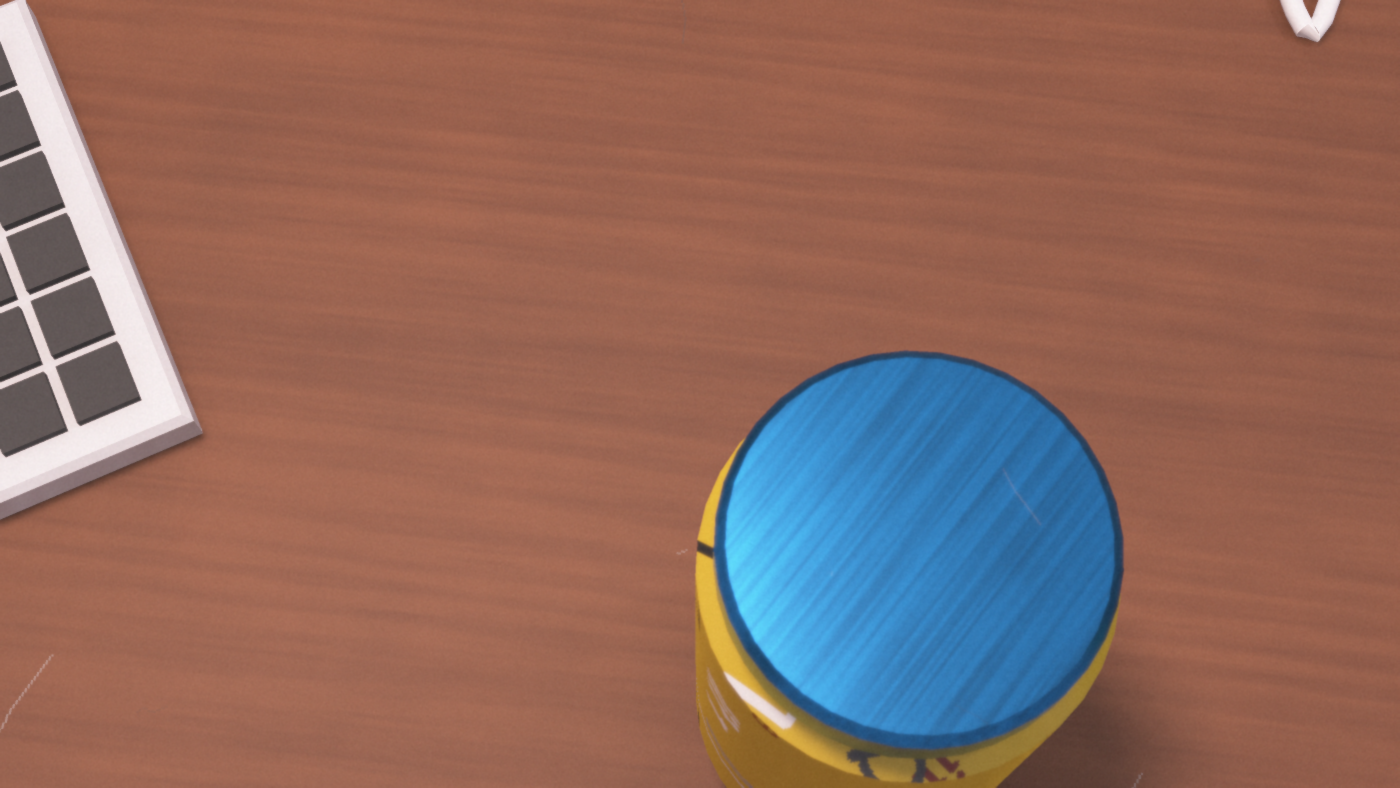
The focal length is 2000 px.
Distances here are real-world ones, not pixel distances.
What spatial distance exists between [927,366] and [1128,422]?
0.558ft

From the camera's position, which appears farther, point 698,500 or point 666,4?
point 666,4

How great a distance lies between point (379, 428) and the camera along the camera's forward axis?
1.653ft

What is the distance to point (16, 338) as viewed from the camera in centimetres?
49.3

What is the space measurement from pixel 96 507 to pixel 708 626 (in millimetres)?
209

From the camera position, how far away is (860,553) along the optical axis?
0.339 metres

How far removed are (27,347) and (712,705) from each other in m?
0.205

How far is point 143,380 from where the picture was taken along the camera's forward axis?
1.618 feet

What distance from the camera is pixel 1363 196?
0.525 m

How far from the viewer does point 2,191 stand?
50.6 centimetres

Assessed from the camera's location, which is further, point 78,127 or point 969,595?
point 78,127

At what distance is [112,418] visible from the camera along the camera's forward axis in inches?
19.29

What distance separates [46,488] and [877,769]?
0.243 meters

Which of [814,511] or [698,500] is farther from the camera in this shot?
[698,500]

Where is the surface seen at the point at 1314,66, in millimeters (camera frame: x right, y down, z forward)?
(165, -88, 537)

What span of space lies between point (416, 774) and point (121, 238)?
0.514 ft

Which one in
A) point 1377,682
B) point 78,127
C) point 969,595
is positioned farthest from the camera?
point 78,127

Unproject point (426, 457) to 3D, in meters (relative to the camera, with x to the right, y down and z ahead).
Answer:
(-0.069, 0.016, 0.501)

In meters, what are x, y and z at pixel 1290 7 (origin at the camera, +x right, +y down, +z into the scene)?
(0.159, -0.104, 0.538)

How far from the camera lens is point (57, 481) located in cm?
48.9

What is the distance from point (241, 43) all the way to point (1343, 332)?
0.300 m

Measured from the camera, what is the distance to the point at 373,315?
0.514 meters

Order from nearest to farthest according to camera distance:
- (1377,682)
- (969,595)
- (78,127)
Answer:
(969,595), (1377,682), (78,127)
